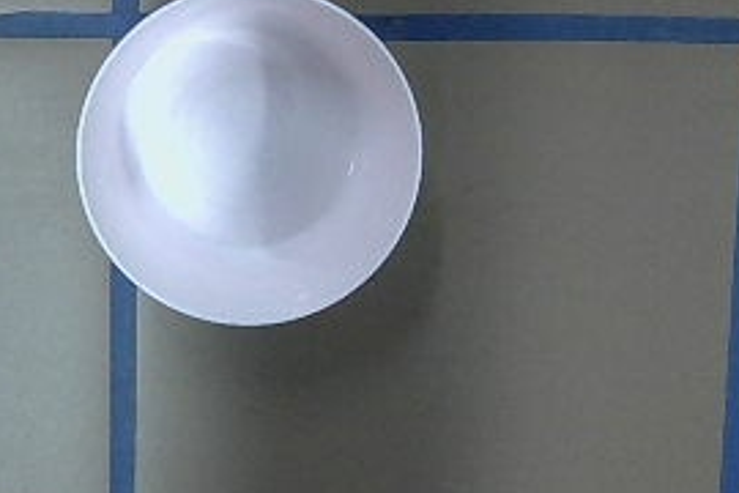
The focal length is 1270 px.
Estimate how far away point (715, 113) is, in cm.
47.5
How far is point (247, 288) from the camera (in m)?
0.45
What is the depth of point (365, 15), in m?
0.47
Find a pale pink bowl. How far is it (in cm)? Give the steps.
Location: (253, 154)
Opposite edges: (75, 156), (422, 156)
Size in the image = 422 - 75 = 347 px
True size ≈ 12.0 cm
Distance = focal length × true size / size in the image = 1270 × 12.0 / 347 = 43.9 cm
